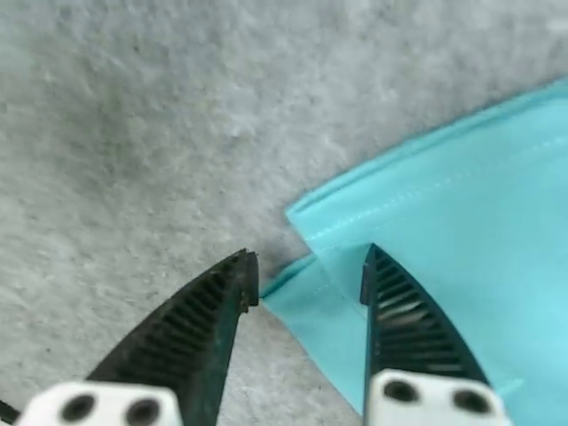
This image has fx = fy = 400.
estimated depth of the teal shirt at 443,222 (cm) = 12
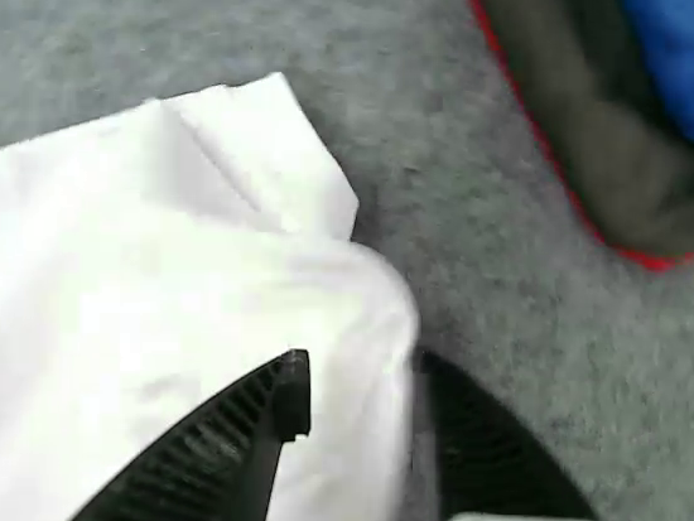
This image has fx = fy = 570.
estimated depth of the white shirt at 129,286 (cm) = 18
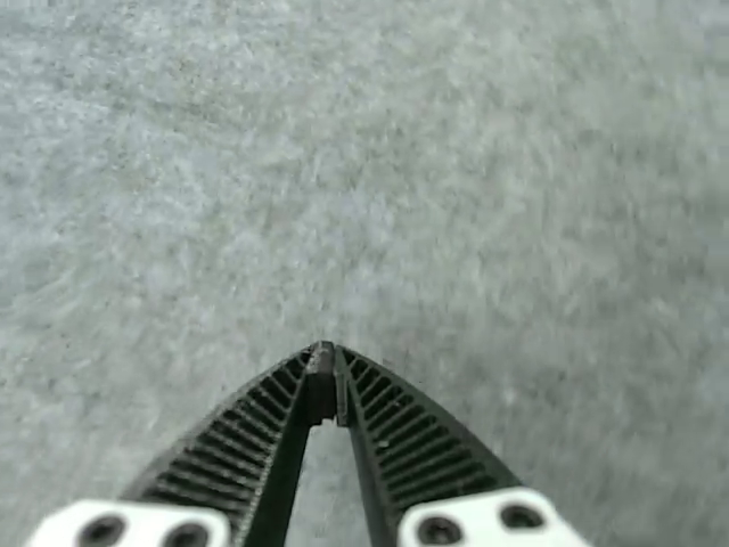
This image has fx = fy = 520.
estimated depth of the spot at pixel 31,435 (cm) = 15
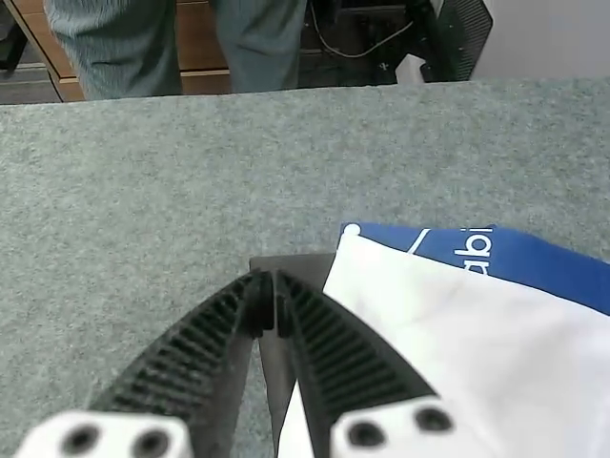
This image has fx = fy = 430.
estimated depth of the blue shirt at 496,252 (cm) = 24
